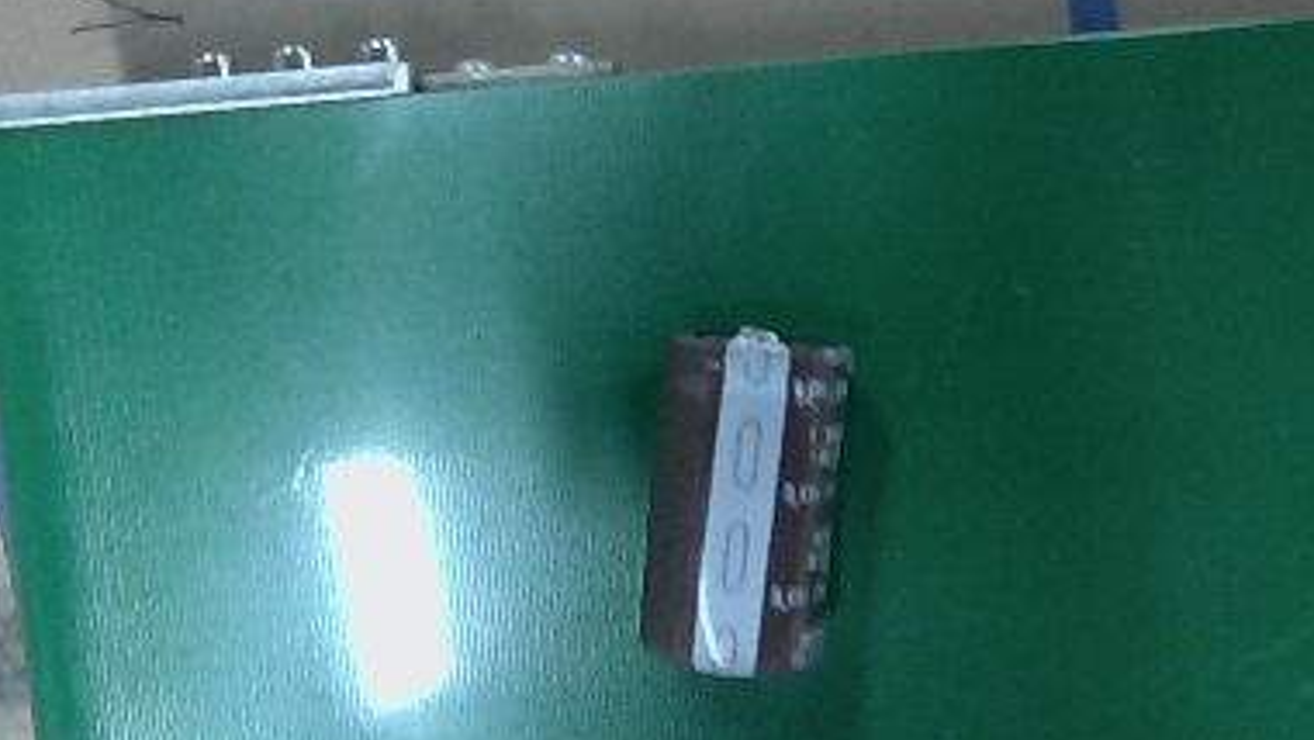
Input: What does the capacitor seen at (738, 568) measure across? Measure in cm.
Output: 2.9 cm.
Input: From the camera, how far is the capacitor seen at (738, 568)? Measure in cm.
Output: 25.6 cm.
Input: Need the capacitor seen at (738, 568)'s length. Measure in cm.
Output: 5.6 cm.
